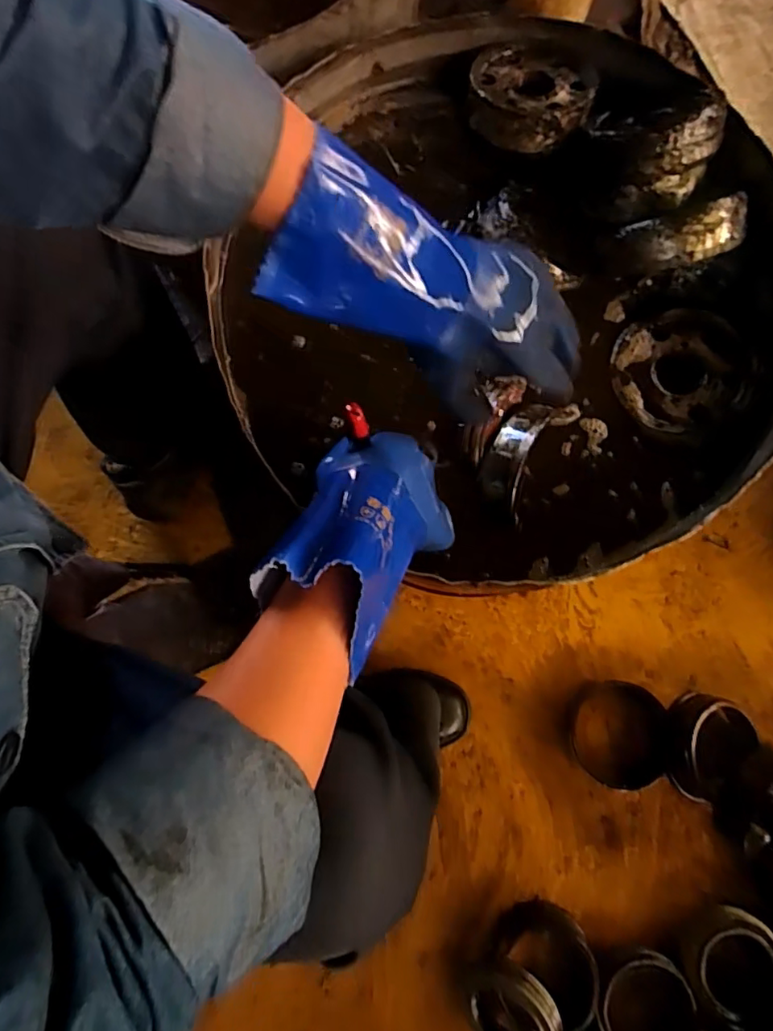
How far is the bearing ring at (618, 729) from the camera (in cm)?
70.8
